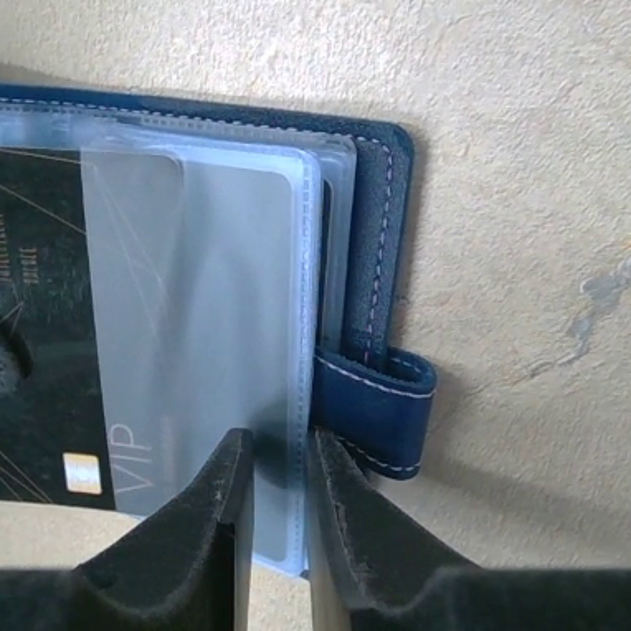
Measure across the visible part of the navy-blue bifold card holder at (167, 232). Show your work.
True size ≈ 9.6 cm
Edges: (60, 503), (104, 94)
Apparent size = √((104 - 60)² + (503 - 94)²) = 411 px
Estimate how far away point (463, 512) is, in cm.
15.0
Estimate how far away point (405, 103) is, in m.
0.126
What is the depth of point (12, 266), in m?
0.151
